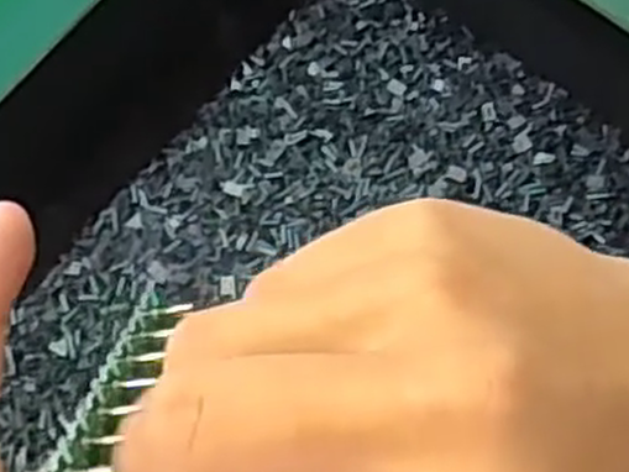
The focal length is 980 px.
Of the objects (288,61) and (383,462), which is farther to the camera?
(288,61)

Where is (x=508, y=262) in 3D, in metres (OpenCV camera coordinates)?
(0.035, 0.005, 0.174)

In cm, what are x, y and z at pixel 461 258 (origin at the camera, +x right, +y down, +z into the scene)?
(2.5, 0.4, 16.8)

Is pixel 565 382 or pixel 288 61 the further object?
pixel 288 61

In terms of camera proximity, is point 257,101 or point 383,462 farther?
point 257,101

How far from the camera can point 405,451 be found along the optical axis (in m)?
0.145

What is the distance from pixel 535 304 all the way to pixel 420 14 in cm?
19.5

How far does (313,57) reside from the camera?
1.101 ft

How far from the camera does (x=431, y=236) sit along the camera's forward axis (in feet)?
0.562

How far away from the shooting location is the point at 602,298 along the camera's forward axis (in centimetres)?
18.1

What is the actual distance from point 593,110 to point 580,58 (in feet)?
0.062

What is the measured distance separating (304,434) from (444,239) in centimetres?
4.4

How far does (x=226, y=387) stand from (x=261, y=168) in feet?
0.584

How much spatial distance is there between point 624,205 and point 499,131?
48mm

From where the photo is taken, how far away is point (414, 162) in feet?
1.044

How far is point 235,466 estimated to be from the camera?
150mm

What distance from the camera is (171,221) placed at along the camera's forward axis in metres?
0.321

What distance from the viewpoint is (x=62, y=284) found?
1.051ft

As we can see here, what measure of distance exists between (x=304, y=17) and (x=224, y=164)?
0.061 metres

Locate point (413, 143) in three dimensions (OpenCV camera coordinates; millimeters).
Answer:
(33, -30, 320)

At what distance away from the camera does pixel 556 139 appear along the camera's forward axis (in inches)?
12.55
